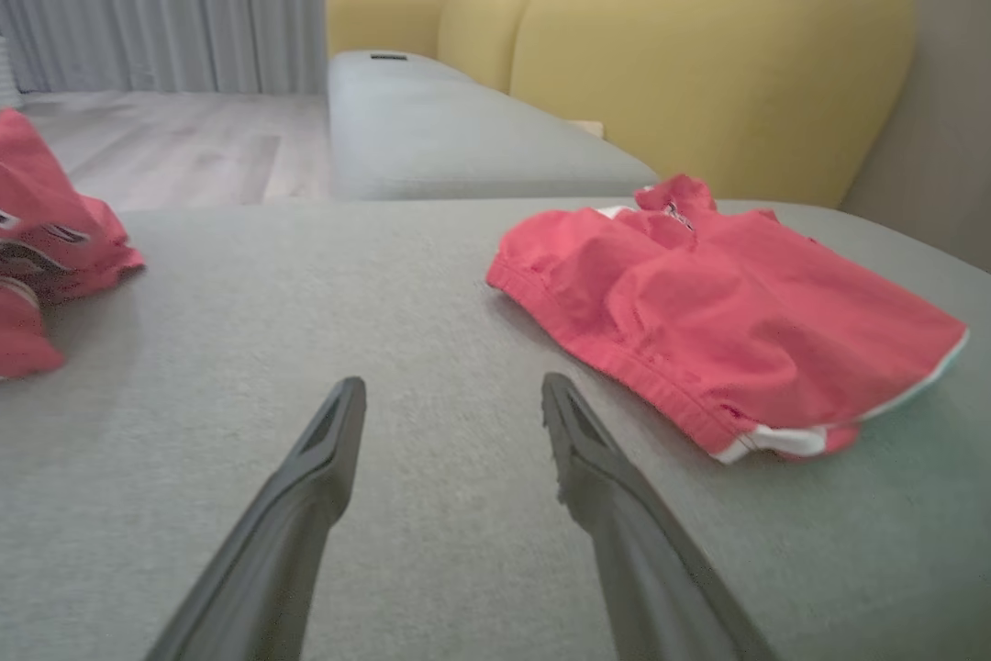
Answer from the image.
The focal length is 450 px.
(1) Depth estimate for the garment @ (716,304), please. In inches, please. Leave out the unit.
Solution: 9.5
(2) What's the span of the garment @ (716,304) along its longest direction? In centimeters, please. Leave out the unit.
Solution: 24.6
